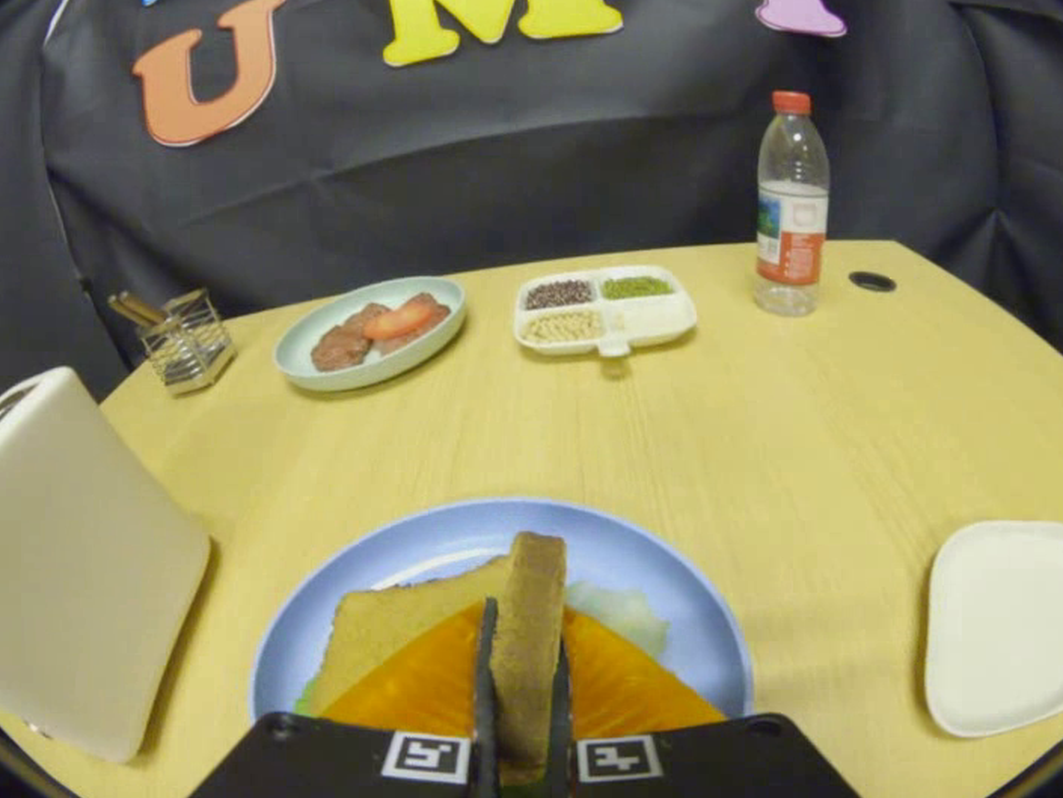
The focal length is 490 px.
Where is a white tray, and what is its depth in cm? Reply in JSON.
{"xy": [644, 322], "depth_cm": 39.8}
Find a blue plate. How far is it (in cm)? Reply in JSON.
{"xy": [450, 536], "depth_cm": 22.5}
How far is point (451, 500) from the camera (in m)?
0.272
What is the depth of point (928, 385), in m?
0.286
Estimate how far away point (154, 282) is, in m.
0.656
